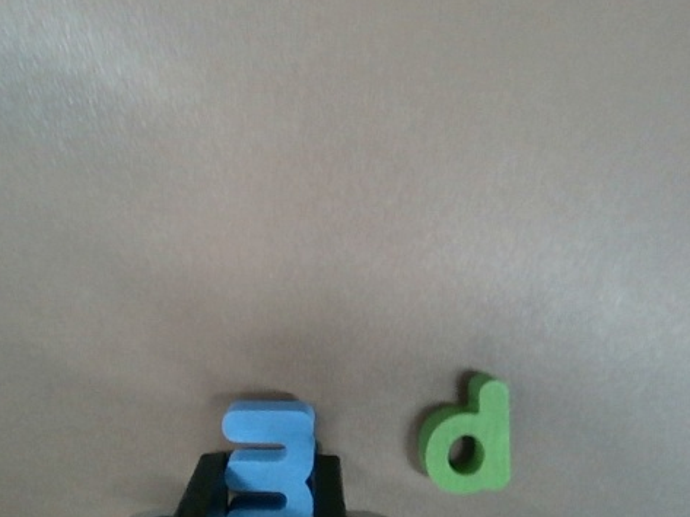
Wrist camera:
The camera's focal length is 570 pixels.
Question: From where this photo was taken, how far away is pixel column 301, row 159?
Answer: Seen from the camera, pixel column 301, row 159 lies at a depth of 152 millimeters.

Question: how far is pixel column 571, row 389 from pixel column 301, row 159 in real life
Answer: The straight-line distance between pixel column 301, row 159 and pixel column 571, row 389 is 103 millimeters.

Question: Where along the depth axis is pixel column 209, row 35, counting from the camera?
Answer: Pixel column 209, row 35 has a depth from the camera of 146 millimeters.

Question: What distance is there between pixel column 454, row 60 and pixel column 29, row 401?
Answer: distance from pixel column 454, row 60 to pixel column 29, row 401 is roughly 147 millimeters

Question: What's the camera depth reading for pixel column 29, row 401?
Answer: The range from the camera to pixel column 29, row 401 is 147 millimeters.

